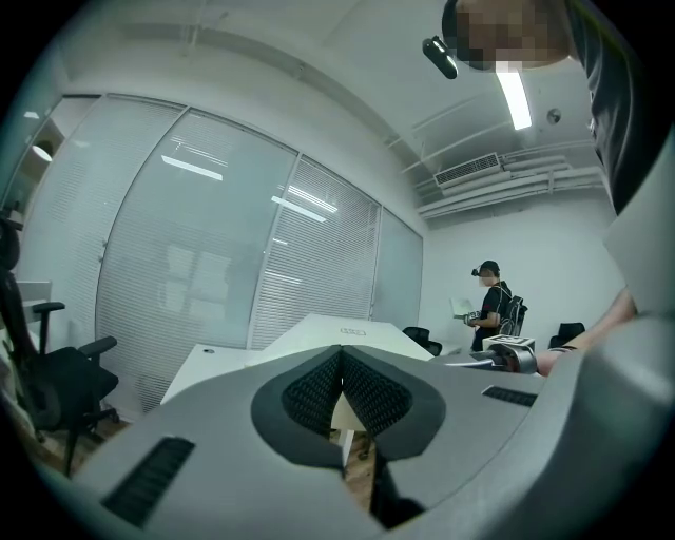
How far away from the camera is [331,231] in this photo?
130.9cm

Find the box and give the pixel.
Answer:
(344, 336)

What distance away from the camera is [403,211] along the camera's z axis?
1.98 meters

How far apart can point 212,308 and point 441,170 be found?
304.7cm

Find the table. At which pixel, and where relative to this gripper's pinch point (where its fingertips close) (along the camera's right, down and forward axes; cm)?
[215, 364], offset (-58.5, 39.7, 46.4)

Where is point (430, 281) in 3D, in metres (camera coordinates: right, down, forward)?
(1.318, 0.169, 2.071)

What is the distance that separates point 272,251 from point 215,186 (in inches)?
22.78

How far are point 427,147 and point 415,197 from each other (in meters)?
0.77

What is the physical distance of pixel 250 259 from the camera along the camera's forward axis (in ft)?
3.06

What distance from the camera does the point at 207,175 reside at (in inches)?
29.89

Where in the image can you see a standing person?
(493, 309)

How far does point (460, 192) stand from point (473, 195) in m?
0.18

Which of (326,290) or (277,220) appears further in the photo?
(326,290)

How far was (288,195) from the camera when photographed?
3.631 feet

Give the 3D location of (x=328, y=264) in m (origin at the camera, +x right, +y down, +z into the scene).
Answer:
(-0.076, -0.040, 1.265)

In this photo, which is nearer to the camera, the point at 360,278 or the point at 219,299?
the point at 219,299

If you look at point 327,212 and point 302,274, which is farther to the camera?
point 327,212

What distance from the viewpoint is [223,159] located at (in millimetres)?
814

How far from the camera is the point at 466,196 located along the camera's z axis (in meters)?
1.60

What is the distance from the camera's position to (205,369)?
49.9 cm
